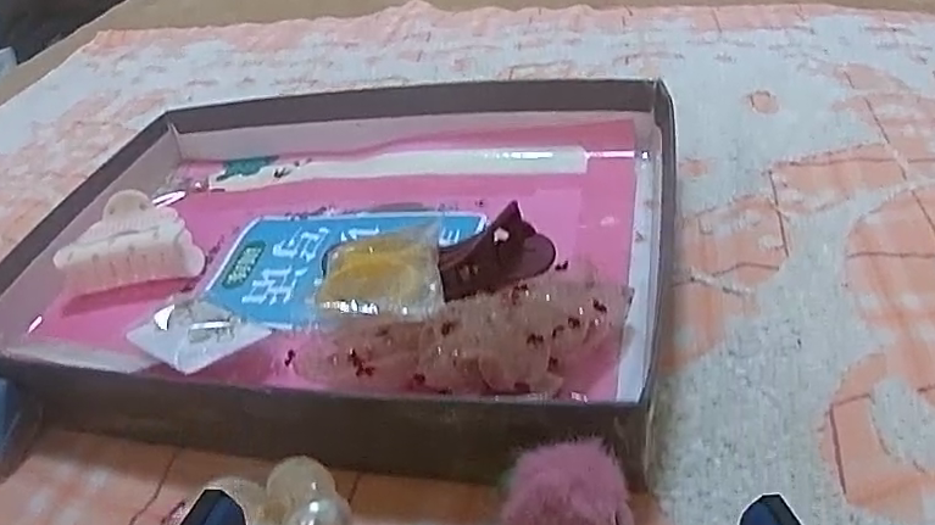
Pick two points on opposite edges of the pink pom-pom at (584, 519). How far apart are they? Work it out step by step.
Physical span ≈ 3.5 cm
Endpoints: (497, 519), (633, 519)
Apparent span = 633 - 497 = 136 px
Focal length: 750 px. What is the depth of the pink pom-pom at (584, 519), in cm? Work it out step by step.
Depth = focal length · physical span / apparent span = 750 · 3.5 / 136 = 19.3 cm
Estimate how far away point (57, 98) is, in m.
0.626
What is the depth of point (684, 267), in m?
0.297
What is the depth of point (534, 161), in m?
0.382
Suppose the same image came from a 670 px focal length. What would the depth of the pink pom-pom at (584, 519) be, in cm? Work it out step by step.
Depth = focal length · physical span / apparent span = 670 · 3.5 / 136 = 17.2 cm
